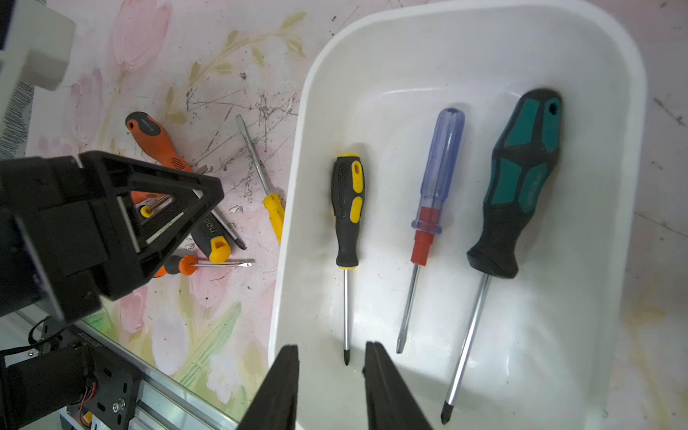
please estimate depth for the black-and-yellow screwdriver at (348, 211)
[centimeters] I'd estimate 20.1 centimeters.
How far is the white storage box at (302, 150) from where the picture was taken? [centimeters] The camera is 16.8 centimeters from the white storage box at (302, 150).
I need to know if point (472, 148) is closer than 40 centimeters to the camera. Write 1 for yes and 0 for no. 1
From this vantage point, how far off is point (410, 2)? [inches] The camera is 8.4 inches from point (410, 2).
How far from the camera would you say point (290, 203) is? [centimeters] The depth is 16.8 centimeters.
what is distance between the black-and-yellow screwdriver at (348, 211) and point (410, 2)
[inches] Straight line: 6.6 inches.
